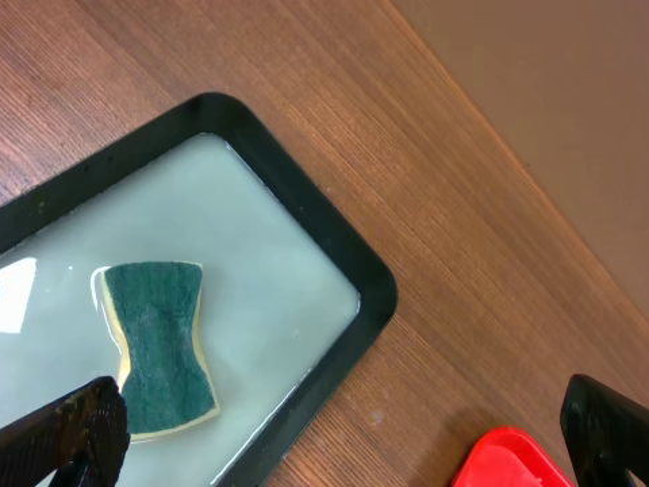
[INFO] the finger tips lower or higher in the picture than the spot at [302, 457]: higher
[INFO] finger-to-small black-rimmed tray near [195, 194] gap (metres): 0.229
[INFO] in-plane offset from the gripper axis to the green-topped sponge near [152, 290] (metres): left by 0.102 and down by 0.052
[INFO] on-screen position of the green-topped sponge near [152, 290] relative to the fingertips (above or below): above
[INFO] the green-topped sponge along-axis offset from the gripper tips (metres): 0.127
